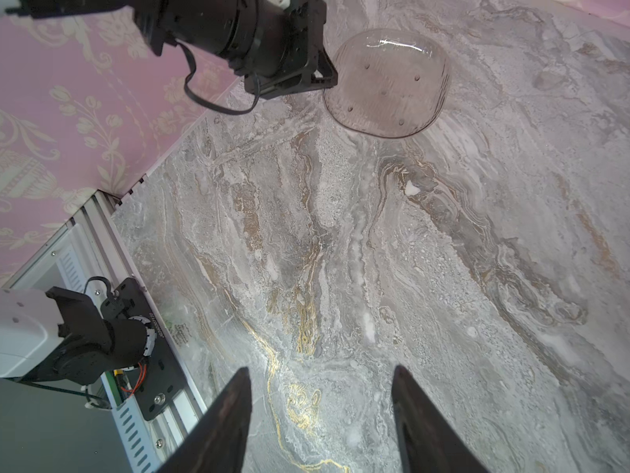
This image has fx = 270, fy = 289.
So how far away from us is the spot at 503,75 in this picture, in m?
0.362 m.
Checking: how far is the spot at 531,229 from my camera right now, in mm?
About 306 mm from the camera.
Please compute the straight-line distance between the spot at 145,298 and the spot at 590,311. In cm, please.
Close to 58.5 cm.
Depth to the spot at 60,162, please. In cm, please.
I'd say 47.1 cm.
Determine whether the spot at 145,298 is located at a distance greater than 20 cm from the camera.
yes
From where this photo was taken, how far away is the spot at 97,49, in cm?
The depth is 40.8 cm.
